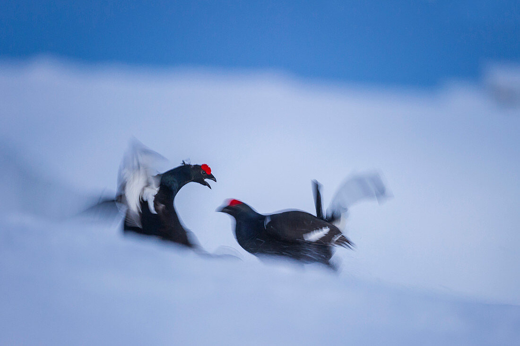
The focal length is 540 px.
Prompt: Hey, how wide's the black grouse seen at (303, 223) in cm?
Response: 22 cm

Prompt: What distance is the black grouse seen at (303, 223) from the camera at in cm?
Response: 148 cm

